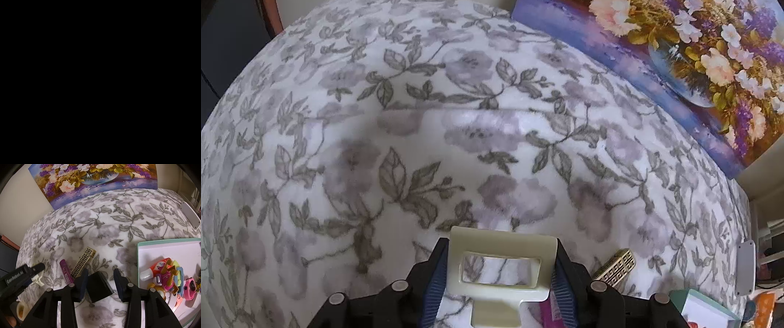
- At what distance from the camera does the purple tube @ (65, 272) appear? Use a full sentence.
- The z-distance from the camera to the purple tube @ (65, 272) is 17.4 centimetres.
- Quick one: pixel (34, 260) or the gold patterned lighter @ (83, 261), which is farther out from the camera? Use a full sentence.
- When the gold patterned lighter @ (83, 261) and pixel (34, 260) are compared by camera distance, the farther is pixel (34, 260).
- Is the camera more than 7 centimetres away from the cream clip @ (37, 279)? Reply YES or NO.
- YES
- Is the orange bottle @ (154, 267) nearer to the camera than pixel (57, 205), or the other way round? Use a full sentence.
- Between pixel (57, 205) and the orange bottle @ (154, 267), the one more in the foreground is the orange bottle @ (154, 267).
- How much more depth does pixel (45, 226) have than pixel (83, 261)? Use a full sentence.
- With pixel (83, 261) set to zero depth, pixel (45, 226) sits at 16.0 centimetres.
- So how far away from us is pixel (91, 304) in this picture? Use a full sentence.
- The range from the camera to pixel (91, 304) is 13.9 centimetres.
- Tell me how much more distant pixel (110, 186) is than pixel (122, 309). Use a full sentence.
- The difference in camera distance, pixel (110, 186) minus pixel (122, 309), is 13.9 centimetres.
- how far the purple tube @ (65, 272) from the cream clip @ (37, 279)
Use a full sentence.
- The distance of the purple tube @ (65, 272) from the cream clip @ (37, 279) is about 7.7 centimetres.
